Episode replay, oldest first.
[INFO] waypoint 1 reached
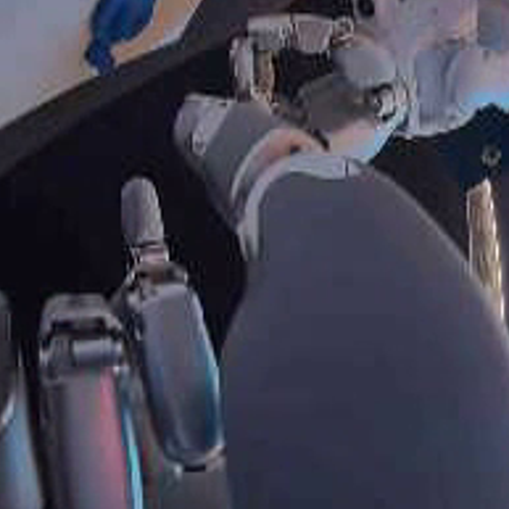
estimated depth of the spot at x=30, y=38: 7 inches.
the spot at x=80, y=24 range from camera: 9 inches.
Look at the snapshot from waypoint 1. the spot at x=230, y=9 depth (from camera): 19 inches.
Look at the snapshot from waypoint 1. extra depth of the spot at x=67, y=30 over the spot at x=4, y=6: 3 inches.
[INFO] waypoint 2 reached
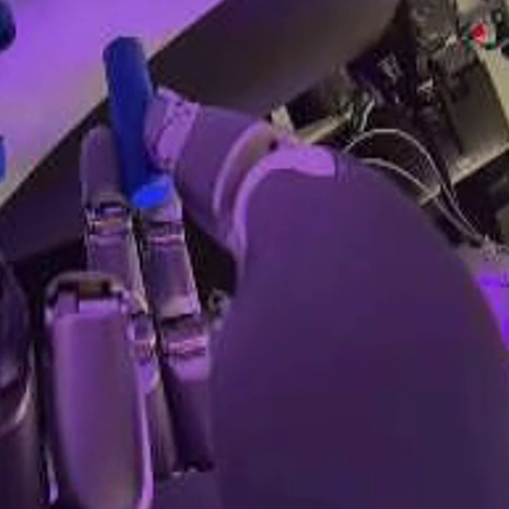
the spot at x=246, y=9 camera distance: 9 inches.
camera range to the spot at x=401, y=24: 21 inches.
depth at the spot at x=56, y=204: 14 inches.
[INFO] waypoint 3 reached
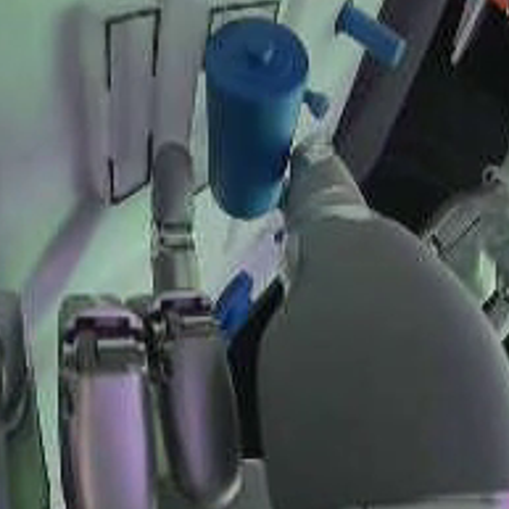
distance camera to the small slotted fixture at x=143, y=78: 4 inches.
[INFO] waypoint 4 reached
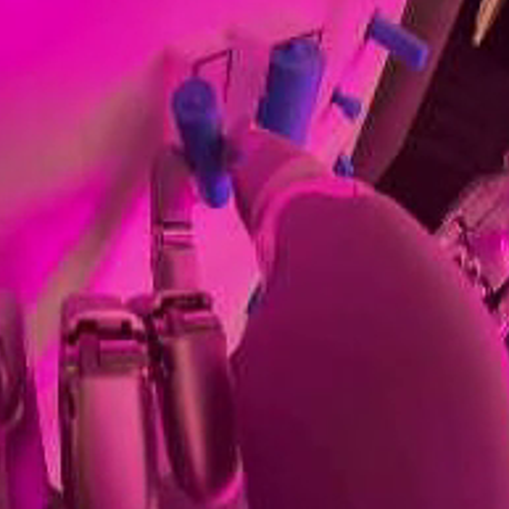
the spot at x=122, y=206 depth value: 5 inches.
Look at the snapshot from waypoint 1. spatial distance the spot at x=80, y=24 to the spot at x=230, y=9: 13 inches.
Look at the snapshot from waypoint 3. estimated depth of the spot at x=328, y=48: 9 inches.
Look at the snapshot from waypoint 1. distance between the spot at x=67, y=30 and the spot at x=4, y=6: 3 inches.
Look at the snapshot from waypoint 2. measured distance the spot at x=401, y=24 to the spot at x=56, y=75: 22 inches.
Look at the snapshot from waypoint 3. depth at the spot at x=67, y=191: 4 inches.
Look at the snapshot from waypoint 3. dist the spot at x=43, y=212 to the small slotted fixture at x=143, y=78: 2 inches.
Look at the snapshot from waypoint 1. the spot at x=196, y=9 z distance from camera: 15 inches.
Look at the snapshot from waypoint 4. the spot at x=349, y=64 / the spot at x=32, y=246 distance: 9 inches.
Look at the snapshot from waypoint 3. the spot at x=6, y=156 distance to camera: 3 inches.
